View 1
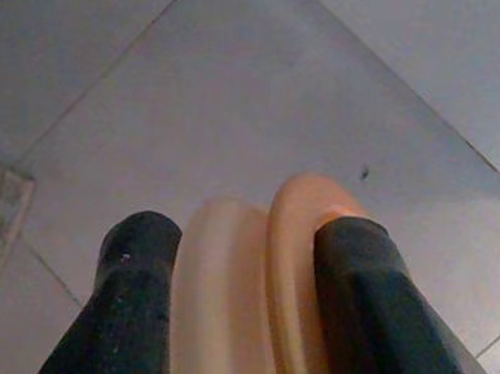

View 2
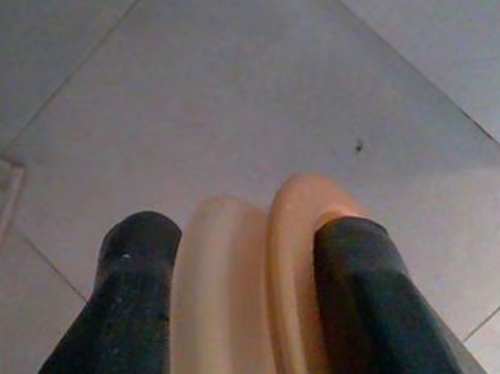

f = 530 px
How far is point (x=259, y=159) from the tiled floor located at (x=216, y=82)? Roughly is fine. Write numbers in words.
Eleven centimetres
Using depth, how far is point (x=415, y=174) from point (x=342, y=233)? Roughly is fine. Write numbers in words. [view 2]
Fifty-nine centimetres
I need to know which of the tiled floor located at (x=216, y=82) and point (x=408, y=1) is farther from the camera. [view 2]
The tiled floor located at (x=216, y=82)
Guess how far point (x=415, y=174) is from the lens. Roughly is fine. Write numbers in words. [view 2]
Sixty-four centimetres
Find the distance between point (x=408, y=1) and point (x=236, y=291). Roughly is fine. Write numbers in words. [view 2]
Fifty-one centimetres
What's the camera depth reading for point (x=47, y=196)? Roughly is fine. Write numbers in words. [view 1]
Sixty-nine centimetres
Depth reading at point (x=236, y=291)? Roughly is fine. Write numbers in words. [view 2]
Seven centimetres
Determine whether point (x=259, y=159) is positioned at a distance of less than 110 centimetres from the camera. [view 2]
Yes
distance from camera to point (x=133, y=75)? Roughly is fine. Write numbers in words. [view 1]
Sixty-nine centimetres
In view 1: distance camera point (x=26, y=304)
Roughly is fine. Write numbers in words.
Sixty-eight centimetres
